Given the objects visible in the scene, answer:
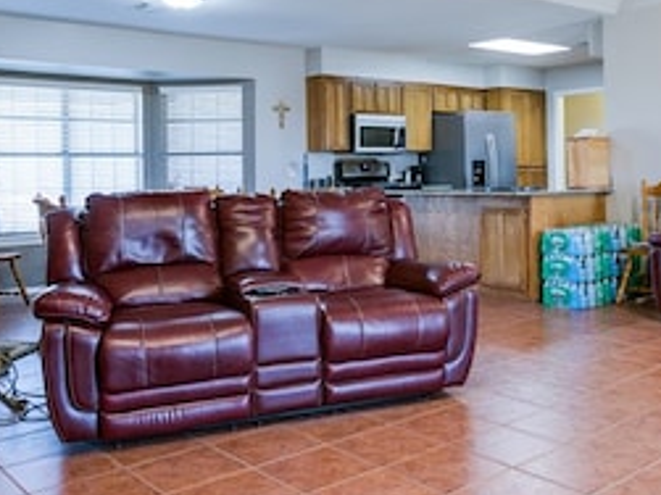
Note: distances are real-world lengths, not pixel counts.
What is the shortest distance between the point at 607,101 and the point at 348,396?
14.0 ft

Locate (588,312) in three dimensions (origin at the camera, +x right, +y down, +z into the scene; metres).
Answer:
(1.87, 0.45, 5.53)

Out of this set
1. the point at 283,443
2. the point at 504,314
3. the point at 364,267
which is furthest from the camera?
the point at 504,314

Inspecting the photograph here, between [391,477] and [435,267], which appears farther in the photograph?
[435,267]

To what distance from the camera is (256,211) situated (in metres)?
3.99

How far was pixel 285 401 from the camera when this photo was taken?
11.2 feet

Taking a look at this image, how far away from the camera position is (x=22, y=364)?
15.6 ft

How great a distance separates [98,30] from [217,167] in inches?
73.1

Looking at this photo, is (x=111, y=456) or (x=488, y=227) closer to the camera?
(x=111, y=456)

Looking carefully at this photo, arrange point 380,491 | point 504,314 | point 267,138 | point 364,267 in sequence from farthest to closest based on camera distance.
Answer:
point 267,138 → point 504,314 → point 364,267 → point 380,491

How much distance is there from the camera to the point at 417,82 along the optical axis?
8616mm

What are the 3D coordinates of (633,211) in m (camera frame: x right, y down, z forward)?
(2.57, -0.31, 6.33)

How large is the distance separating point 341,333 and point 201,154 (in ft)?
16.6

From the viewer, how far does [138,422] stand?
3208 millimetres

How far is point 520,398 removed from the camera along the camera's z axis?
11.9ft

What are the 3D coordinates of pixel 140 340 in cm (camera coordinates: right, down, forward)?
(-72, 34, 315)

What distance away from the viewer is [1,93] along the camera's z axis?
7.32 m

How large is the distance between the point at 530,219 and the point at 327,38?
282 cm

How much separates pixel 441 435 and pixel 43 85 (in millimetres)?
5823

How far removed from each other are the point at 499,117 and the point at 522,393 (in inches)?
141

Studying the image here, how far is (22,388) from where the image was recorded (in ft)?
13.8

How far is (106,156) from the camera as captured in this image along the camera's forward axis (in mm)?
7950

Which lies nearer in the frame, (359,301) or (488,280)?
(359,301)
